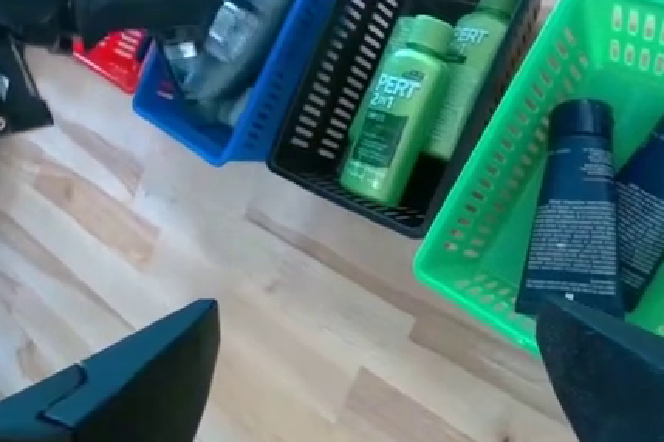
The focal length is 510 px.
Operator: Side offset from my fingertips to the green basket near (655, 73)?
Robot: 138 mm right, more or less.
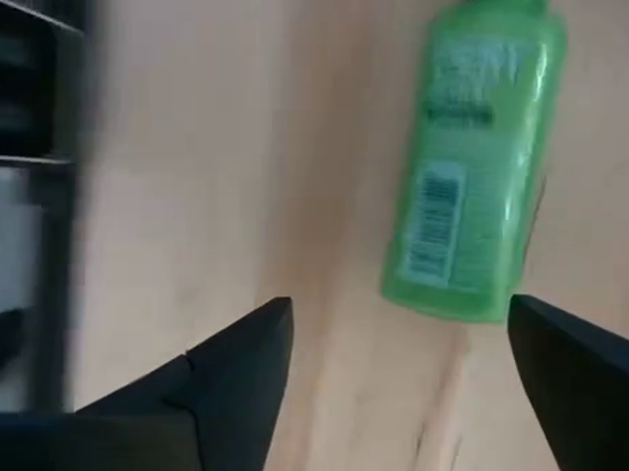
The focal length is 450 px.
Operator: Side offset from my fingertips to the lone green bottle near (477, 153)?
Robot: 17 mm right, more or less.
